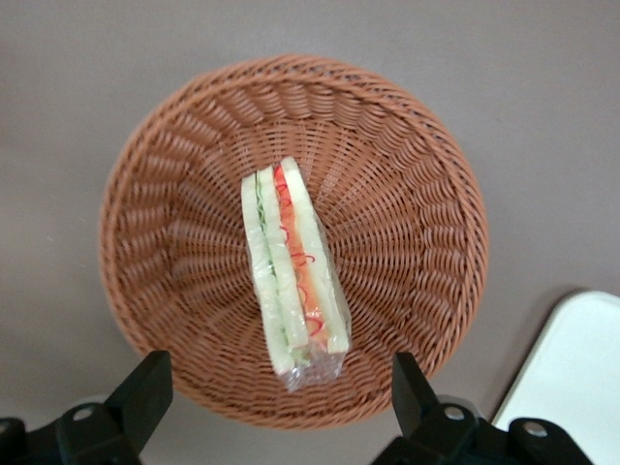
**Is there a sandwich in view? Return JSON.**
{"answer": true}

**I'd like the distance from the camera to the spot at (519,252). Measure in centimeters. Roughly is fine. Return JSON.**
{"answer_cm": 33}

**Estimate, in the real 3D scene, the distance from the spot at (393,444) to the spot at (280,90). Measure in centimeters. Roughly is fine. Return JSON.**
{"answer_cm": 24}

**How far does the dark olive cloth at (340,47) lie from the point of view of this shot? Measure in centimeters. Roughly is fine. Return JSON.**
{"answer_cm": null}

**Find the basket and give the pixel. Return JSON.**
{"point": [407, 194]}

